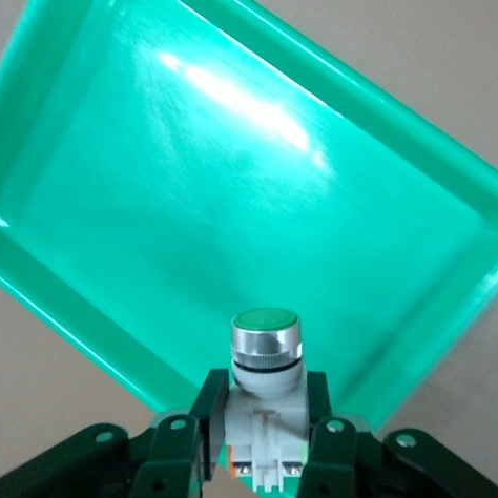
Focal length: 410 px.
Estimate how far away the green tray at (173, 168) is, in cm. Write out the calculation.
Physical span: about 33.4 cm
Edges: (1, 63), (433, 365)
Span in the image = sqrt((433 - 1)^2 + (365 - 63)^2) = 527 px
Depth = focal length * physical span / span in the image = 410 * 33.4 / 527 = 26.0 cm
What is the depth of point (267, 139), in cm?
26.4
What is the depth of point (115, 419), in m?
0.314
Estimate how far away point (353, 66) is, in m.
0.249
